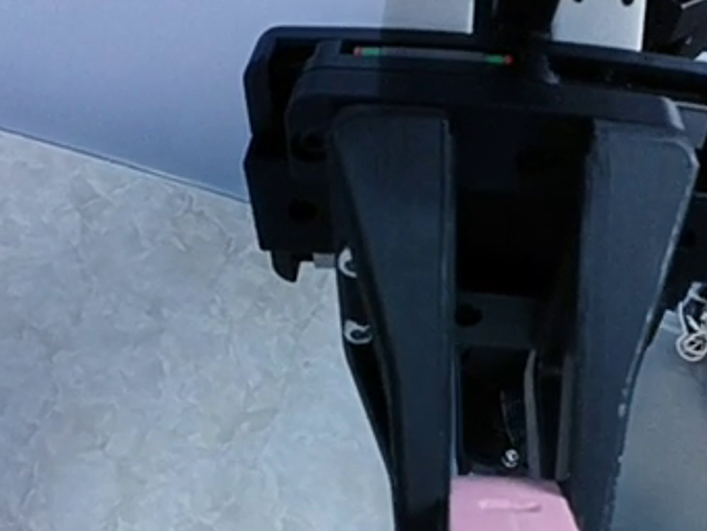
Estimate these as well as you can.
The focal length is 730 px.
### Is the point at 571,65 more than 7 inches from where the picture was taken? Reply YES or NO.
NO.

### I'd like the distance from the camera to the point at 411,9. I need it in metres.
0.138 metres.

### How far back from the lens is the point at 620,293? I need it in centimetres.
10.3 centimetres.

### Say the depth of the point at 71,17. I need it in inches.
25.2 inches.

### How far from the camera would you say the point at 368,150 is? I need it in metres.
0.116 metres.

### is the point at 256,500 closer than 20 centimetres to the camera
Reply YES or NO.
NO.

